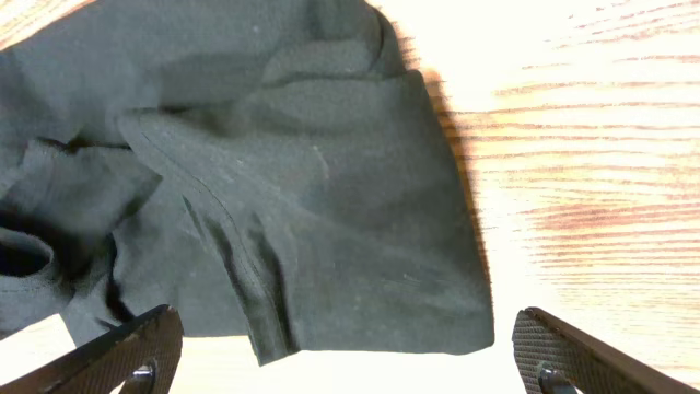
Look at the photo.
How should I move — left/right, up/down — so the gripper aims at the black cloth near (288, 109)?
left 1.2 inches and up 1.4 inches

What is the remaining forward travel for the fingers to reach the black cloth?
approx. 4.6 inches

